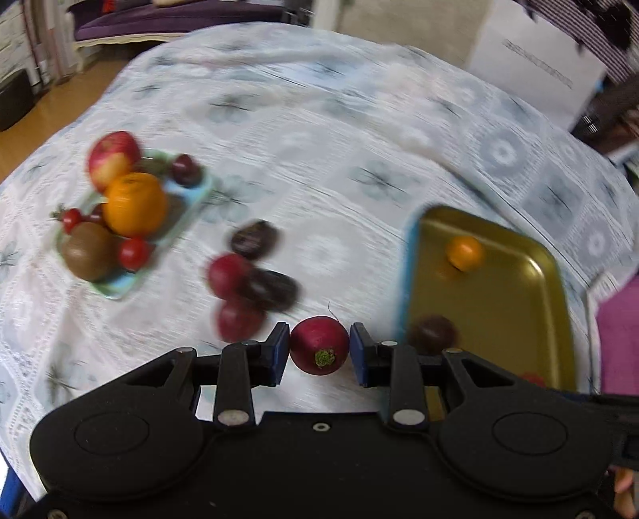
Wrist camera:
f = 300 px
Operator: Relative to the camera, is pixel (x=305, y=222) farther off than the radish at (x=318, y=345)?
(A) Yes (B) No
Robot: A
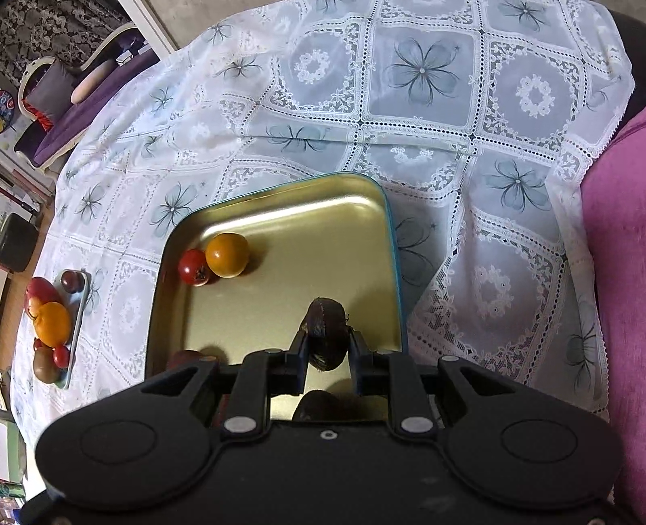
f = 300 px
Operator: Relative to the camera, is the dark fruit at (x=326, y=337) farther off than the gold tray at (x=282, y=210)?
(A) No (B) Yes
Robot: A
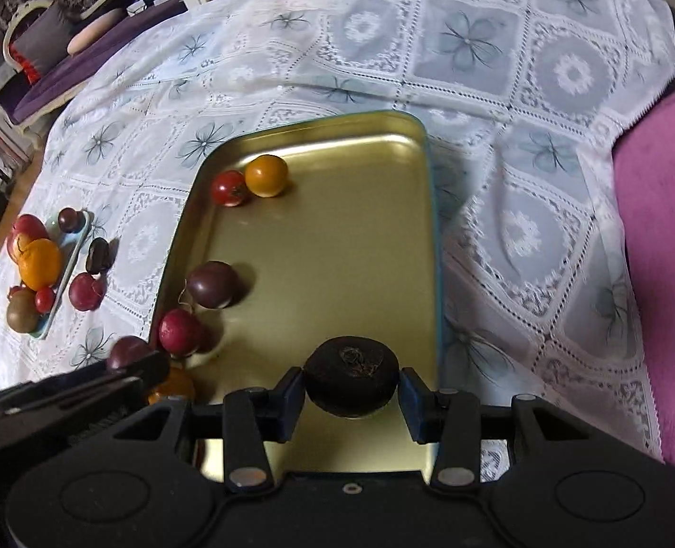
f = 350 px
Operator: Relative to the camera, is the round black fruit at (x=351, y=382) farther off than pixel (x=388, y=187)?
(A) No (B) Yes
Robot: A
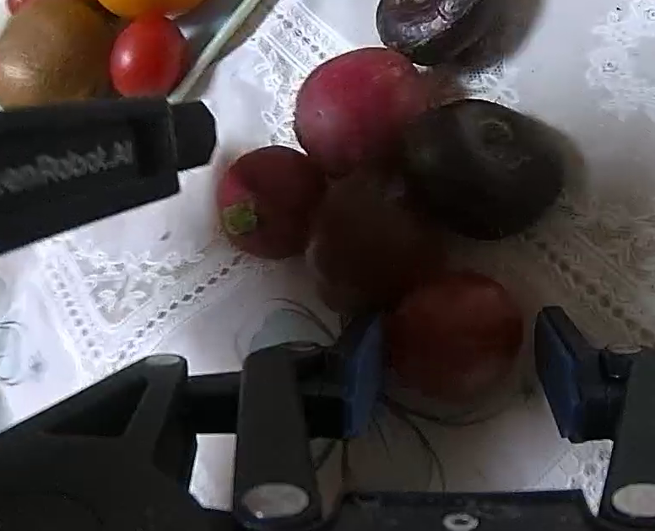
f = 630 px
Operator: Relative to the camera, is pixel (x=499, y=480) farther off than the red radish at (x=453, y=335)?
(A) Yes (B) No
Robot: A
